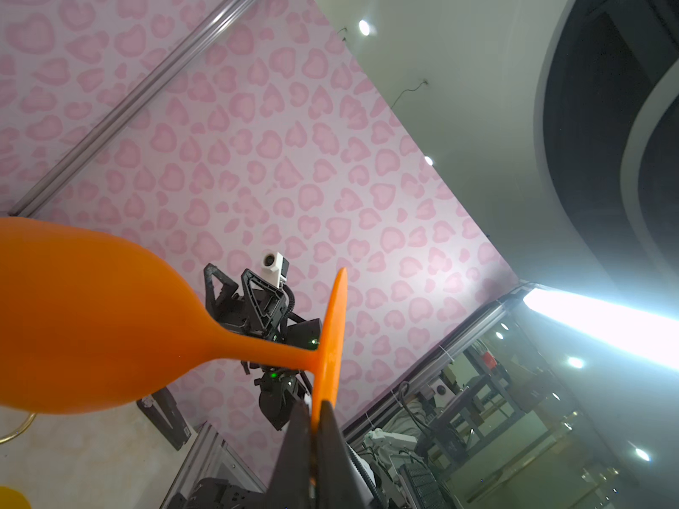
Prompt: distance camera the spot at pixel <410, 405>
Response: ~80.1 cm.

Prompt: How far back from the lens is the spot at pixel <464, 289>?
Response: ~84.3 cm.

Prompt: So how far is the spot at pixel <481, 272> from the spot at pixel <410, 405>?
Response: ~39.8 cm.

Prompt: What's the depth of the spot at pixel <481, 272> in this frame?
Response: ~84.4 cm.

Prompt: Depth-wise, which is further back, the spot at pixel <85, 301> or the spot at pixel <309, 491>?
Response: The spot at pixel <85, 301>.

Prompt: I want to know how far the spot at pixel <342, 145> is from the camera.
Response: ~77.9 cm.

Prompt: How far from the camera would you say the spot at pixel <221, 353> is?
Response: ~11.5 cm.

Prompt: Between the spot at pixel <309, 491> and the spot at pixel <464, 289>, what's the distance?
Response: ~85.9 cm.

